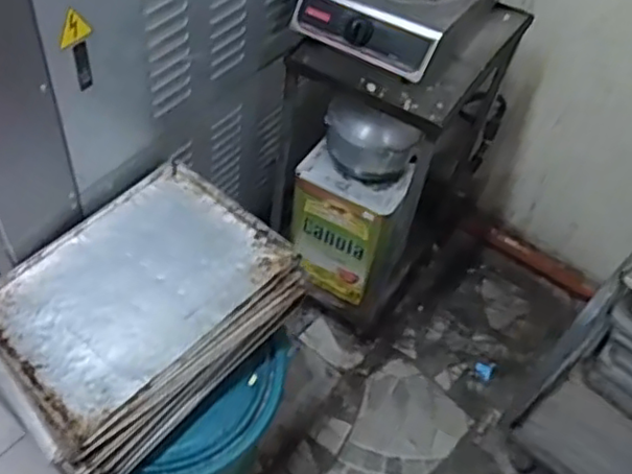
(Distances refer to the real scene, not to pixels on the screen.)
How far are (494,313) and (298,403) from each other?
0.60 meters

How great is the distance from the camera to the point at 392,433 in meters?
1.60

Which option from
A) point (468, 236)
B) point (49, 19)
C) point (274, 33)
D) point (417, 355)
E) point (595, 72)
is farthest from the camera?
point (468, 236)

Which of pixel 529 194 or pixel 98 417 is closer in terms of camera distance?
pixel 98 417

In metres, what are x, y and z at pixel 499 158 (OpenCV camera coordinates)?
(0.469, -0.207, 1.825)

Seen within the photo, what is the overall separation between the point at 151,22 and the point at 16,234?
403mm

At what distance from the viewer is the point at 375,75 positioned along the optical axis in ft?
3.94

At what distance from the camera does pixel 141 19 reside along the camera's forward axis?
0.97m

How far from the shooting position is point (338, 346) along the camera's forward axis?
1.74 meters

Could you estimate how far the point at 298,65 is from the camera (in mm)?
1249

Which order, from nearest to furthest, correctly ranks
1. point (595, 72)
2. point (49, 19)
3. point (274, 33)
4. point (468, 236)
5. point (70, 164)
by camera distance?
1. point (49, 19)
2. point (70, 164)
3. point (274, 33)
4. point (595, 72)
5. point (468, 236)

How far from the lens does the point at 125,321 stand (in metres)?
1.00

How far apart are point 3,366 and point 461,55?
3.087ft

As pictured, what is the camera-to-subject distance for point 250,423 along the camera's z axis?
1046mm

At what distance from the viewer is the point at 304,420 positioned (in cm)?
160.2

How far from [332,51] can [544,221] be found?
908mm

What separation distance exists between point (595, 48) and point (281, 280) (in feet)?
3.11

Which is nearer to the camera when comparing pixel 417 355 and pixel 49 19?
pixel 49 19

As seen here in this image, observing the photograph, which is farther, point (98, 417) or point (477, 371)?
point (477, 371)

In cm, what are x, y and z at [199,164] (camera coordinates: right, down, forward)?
(-24.6, -15.1, 134.5)

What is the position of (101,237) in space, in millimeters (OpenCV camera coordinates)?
(-369, 1, 1090)

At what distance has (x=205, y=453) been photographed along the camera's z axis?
1.00 meters

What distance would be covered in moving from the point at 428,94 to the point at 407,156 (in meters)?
0.21
